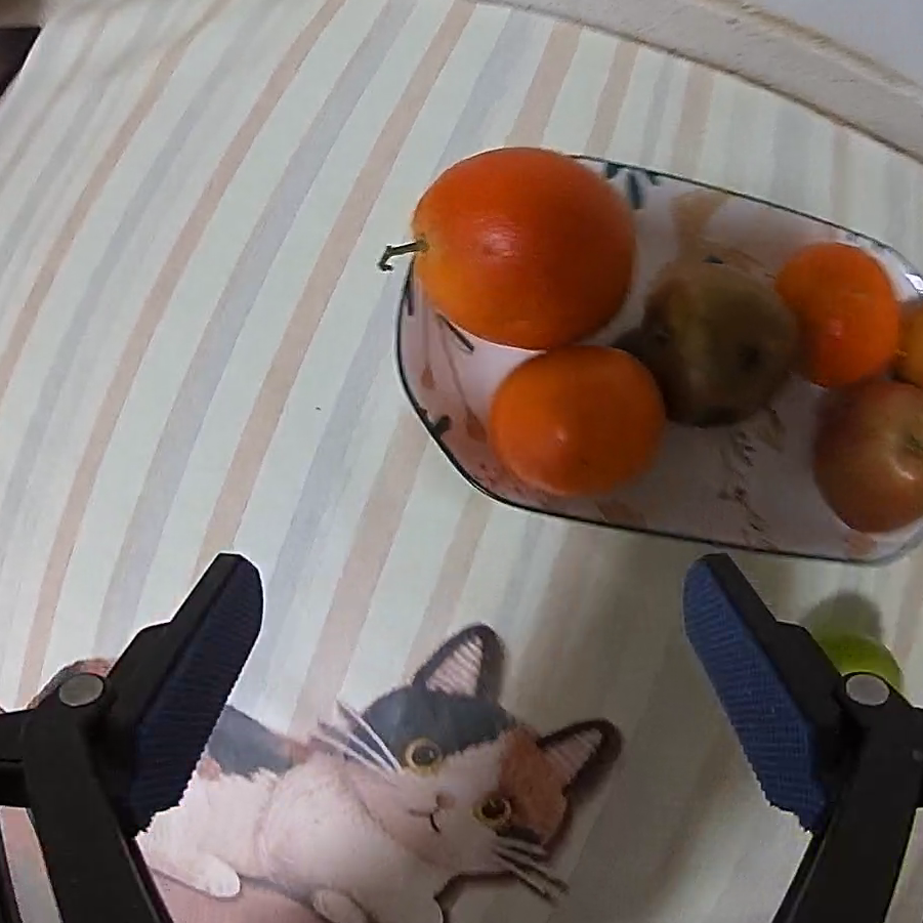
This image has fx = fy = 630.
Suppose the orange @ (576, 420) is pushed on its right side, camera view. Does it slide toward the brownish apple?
no
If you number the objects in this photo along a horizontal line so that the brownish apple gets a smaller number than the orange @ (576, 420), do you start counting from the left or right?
right
